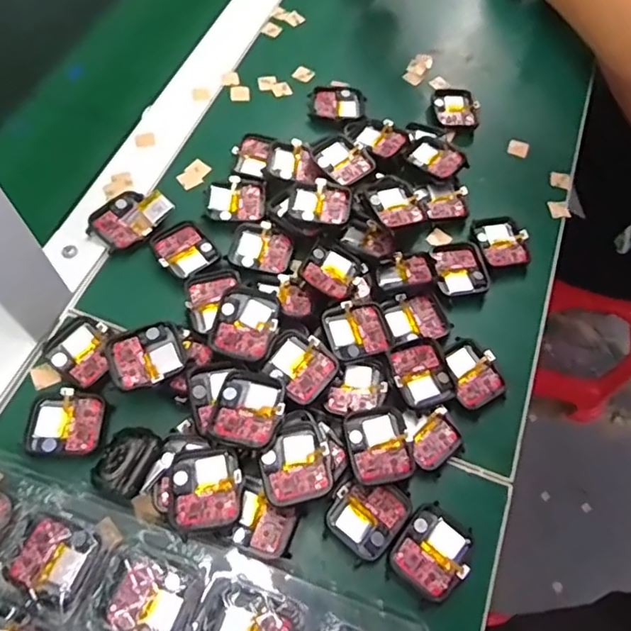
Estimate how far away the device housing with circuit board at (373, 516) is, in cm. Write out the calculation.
Edges: (396, 486), (349, 548)
Actual size: about 4.3 cm
Size in pixels = sqrt((396 - 349)^2 + (548 - 486)^2) = 78 px
Focal length: about 540 px
Distance from the camera = focal length * actual size / size in pixels = 540 * 4.3 / 78 = 29.8 cm
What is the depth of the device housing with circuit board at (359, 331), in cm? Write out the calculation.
Edges: (325, 337), (384, 322)
Actual size: about 3.9 cm
Size in pixels = sqrt((384 - 325)^2 + (337 - 322)^2) = 61 px
Distance from the camera = focal length * actual size / size in pixels = 540 * 3.9 / 61 = 34.5 cm
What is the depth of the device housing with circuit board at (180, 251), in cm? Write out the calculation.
Edges: (159, 264), (206, 237)
Actual size: about 3.7 cm
Size in pixels = sqrt((206 - 159)^2 + (264 - 237)^2) = 54 px
Distance from the camera = focal length * actual size / size in pixels = 540 * 3.7 / 54 = 37.0 cm
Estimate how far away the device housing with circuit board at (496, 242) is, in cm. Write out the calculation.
Edges: (471, 234), (528, 234)
Actual size: about 4.3 cm
Size in pixels = 528 - 471 = 57 px
Distance from the camera = focal length * actual size / size in pixels = 540 * 4.3 / 57 = 40.7 cm
